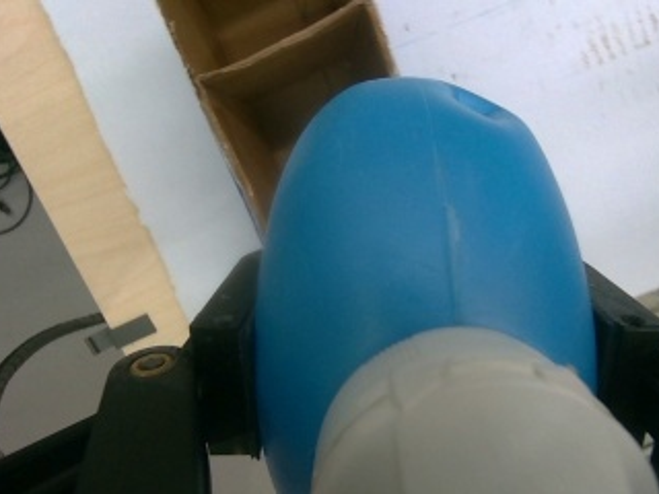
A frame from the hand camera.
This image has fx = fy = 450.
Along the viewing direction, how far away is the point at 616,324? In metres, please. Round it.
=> 0.07 metres
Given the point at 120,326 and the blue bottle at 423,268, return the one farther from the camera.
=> the point at 120,326
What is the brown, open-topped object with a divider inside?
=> A cardboard box
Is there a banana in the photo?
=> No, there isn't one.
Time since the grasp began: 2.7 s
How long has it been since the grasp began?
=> It has been 2.7 seconds since the grasp began.
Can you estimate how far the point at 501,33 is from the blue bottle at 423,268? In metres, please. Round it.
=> 0.38 metres
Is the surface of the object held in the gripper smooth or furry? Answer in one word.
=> Smooth
